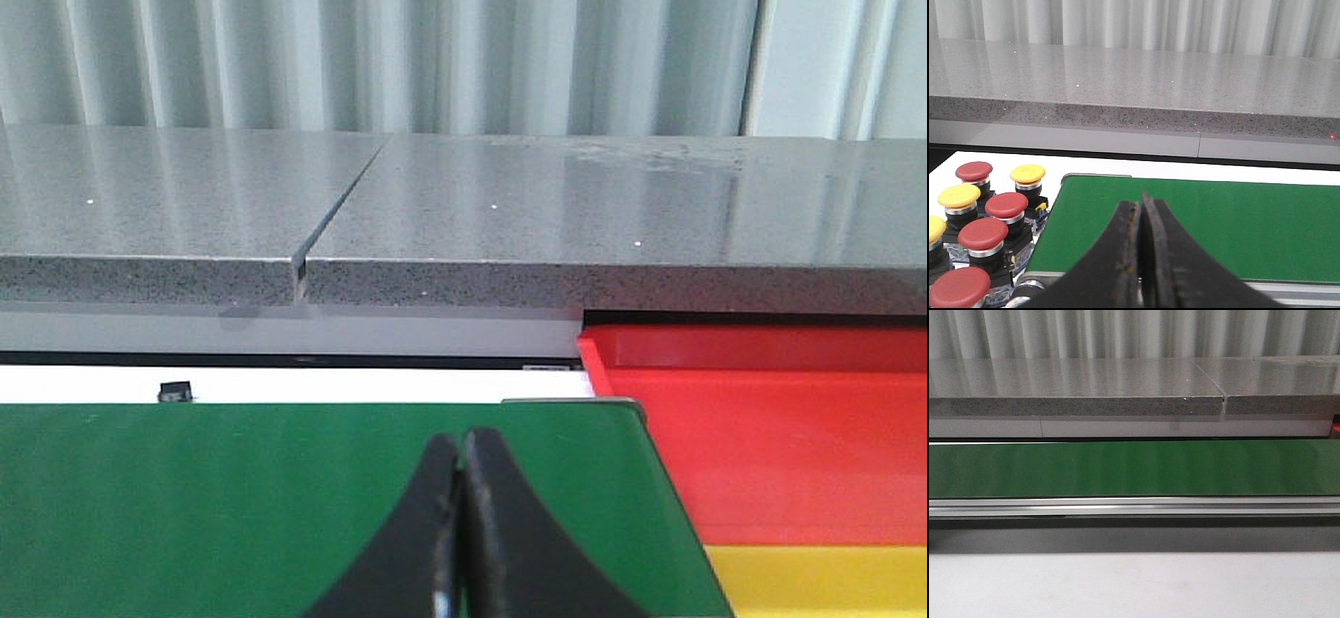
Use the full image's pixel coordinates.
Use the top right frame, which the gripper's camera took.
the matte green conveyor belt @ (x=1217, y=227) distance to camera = 0.323 m
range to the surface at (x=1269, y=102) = 0.606 m
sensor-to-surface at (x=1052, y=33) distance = 1.123 m
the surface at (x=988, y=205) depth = 0.336 m
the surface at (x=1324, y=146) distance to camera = 0.573 m
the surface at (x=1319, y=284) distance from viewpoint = 0.267 m
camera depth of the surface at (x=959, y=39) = 1.143 m
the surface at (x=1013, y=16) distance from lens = 1.107 m
